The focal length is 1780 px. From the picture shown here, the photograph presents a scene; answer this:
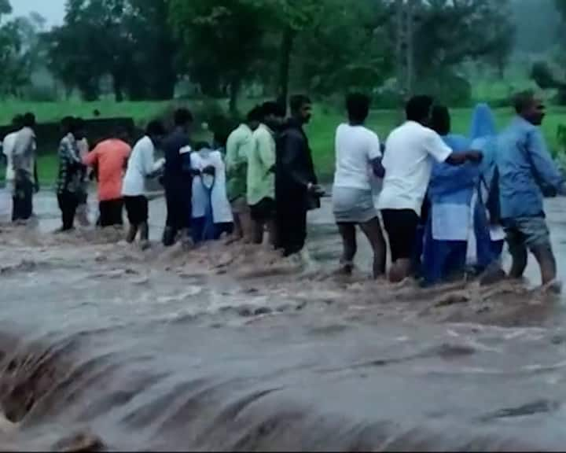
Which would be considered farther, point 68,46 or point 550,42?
point 68,46

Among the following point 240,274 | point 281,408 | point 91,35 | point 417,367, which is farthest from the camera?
point 91,35

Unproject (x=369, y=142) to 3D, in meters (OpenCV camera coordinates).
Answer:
(0.62, -0.61, 12.87)

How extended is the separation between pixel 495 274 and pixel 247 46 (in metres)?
39.5

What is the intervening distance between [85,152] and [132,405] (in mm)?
12157

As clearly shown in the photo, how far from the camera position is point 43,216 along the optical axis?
2595 cm

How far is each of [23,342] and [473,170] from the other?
3.47 m

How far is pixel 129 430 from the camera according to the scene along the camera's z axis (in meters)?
8.07

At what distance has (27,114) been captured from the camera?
22141 mm

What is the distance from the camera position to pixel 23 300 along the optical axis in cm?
1263

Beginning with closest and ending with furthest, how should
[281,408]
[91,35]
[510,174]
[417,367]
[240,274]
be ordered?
[281,408] < [417,367] < [510,174] < [240,274] < [91,35]

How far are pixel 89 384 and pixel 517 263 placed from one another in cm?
409

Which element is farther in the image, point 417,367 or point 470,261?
point 470,261

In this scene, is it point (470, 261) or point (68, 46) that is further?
point (68, 46)

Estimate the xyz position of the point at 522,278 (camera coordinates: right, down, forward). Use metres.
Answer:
(1.68, 0.37, 12.49)

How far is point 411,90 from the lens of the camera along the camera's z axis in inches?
1930

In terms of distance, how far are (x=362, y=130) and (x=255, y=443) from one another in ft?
19.1

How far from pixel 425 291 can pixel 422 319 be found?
3.13ft

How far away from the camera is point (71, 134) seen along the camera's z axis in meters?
20.0

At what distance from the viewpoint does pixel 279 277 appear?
14.1m

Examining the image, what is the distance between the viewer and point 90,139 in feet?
140

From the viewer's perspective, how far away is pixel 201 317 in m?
11.4

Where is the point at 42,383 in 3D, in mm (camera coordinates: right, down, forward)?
(-1300, 849, 9641)
